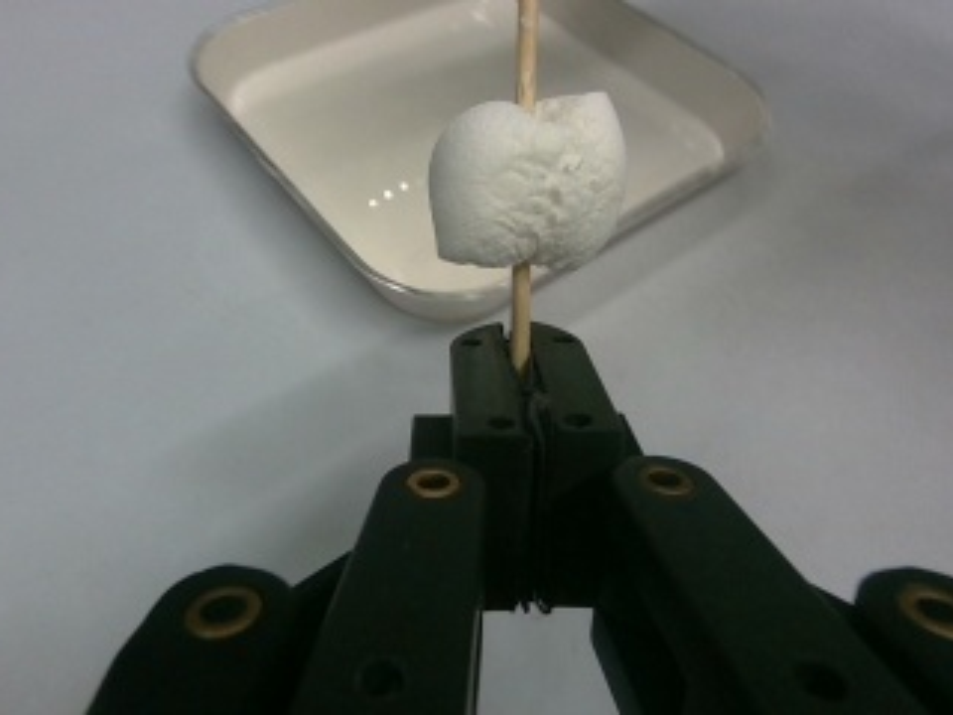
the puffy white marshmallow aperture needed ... 3.1 cm
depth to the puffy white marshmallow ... 9.8 cm
